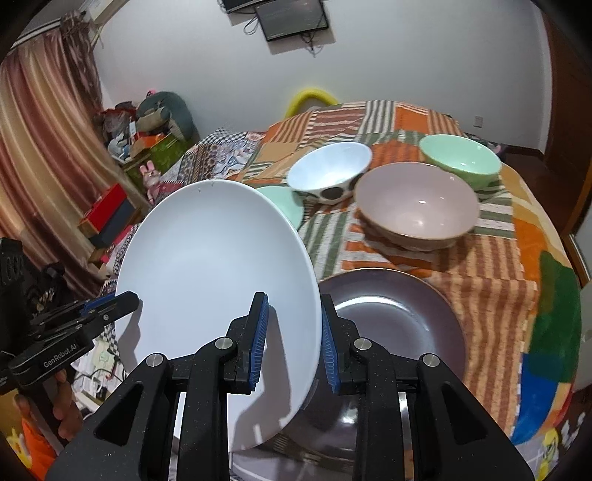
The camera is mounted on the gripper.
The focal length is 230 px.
**Question:** Give the depth of the surface at (441, 344) relative to the camera. Give it in mm. Digits only.
**Answer:** 160

**Question:** nearer the camera? the surface at (334, 104) or the surface at (463, 373)
**Answer:** surface at (463, 373)

**Question:** Need depth of the surface at (335, 66) from the camera. Give it in mm. Digits only.
**Answer:** 1096

**Question:** Depth estimate for the surface at (134, 334), please. Give it in mm. Digits only.
**Answer:** 156

**Question:** Looking at this photo, what's the depth of the surface at (160, 164) (mm)? Digits only.
**Answer:** 1311

**Question:** How long would a straight line from the surface at (335, 66) to the surface at (463, 373) be (mm)? Digits only.
**Answer:** 1581

**Question:** Depth estimate for the surface at (435, 222), please. Give it in mm. Digits only.
**Answer:** 248

